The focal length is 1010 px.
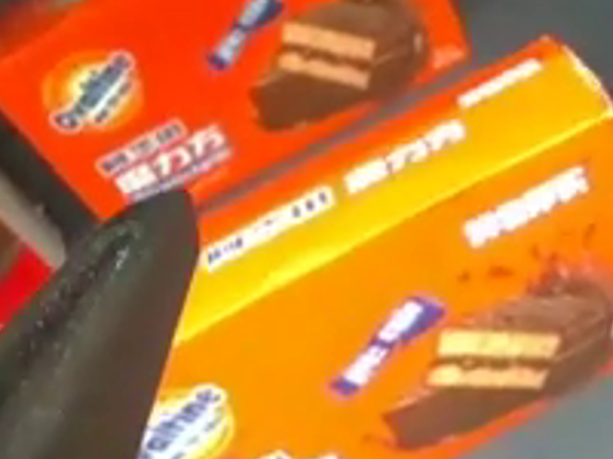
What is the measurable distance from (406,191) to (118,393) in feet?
0.51

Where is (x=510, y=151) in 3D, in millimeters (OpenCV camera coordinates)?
(51, -20, 246)

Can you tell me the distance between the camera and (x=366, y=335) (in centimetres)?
26.8

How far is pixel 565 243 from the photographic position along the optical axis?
26.5 cm

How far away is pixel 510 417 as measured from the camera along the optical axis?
30.9 centimetres

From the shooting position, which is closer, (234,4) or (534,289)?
(534,289)

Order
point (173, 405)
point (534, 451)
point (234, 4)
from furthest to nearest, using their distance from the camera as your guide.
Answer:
point (234, 4)
point (534, 451)
point (173, 405)

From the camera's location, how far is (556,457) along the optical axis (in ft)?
0.98

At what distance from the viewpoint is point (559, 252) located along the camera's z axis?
26.6cm

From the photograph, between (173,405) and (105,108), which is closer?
(173,405)

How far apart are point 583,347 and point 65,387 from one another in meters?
0.23

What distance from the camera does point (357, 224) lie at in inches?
9.87

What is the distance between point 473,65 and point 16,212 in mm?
203

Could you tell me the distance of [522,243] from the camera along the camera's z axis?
0.855 feet

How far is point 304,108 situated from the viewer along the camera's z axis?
1.467 feet

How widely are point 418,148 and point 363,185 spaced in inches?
0.67

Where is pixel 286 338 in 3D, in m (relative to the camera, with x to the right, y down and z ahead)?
(-0.004, 0.028, 0.262)

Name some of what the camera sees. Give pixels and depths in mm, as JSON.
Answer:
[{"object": "orange biscuit box", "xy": [412, 310], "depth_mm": 266}]
